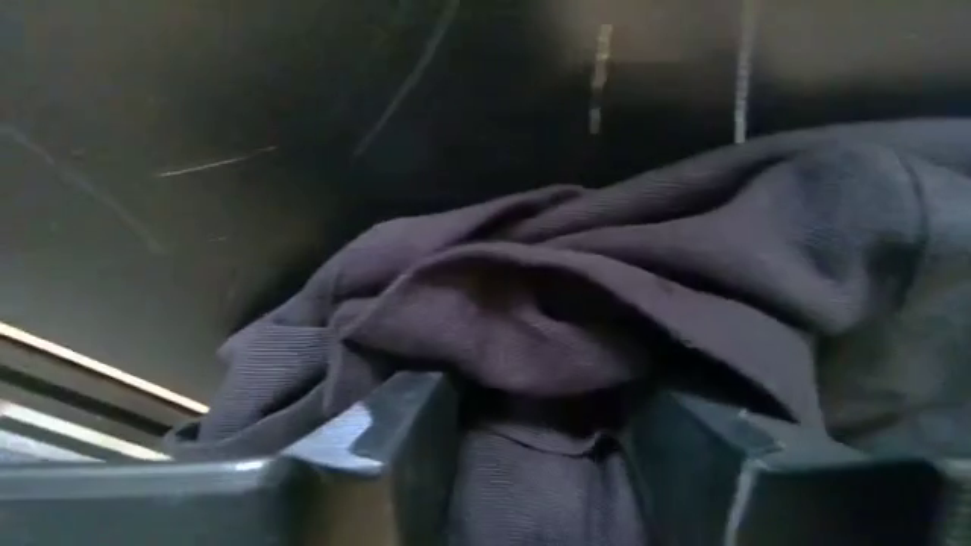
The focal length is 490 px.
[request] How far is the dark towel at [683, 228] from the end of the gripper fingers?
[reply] about 1.8 in
